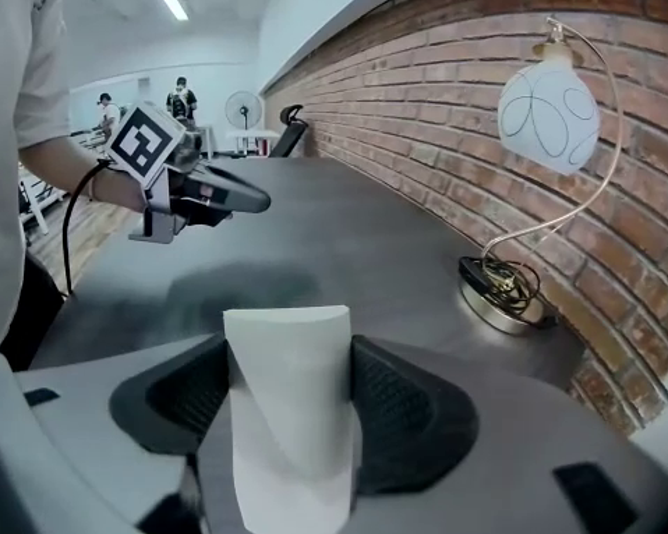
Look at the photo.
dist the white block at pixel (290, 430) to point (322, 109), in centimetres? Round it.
Taking depth into account, the white block at pixel (290, 430) and point (322, 109) are 151cm apart.

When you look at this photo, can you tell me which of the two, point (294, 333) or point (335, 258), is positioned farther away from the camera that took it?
Of point (294, 333) and point (335, 258), the one farther from the camera is point (335, 258).

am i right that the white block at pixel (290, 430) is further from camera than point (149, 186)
No.

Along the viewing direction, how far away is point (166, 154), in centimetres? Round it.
The depth at point (166, 154) is 14cm.

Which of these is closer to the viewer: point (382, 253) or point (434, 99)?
Comparing point (382, 253) and point (434, 99), the smaller distance from the camera belongs to point (382, 253).

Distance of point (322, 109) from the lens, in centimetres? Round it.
Looking through the camera, point (322, 109) is about 114cm away.

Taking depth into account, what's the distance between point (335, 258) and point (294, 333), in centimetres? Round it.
The actual distance between point (335, 258) and point (294, 333) is close to 28cm.

